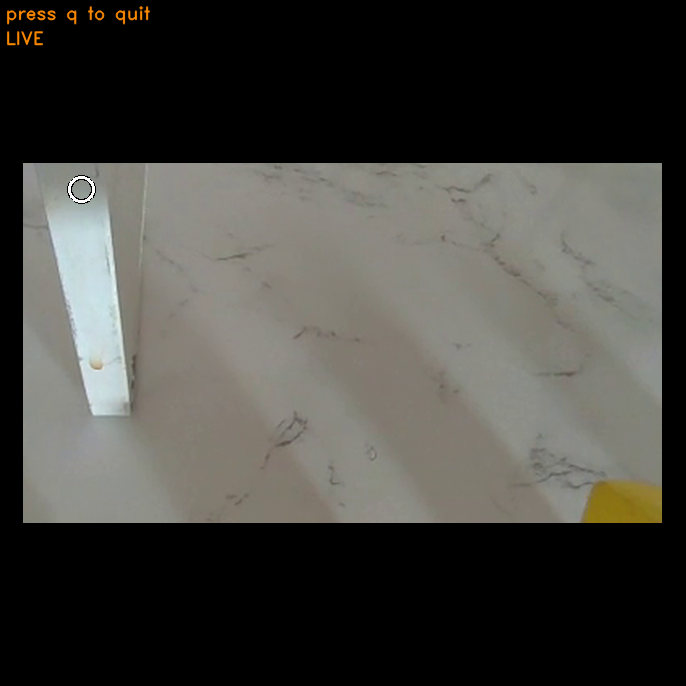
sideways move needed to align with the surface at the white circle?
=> Left 4.0 cm.
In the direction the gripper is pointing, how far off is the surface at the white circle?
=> About 4.4 cm.
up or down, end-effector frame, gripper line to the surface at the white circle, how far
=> Up 3.5 cm.
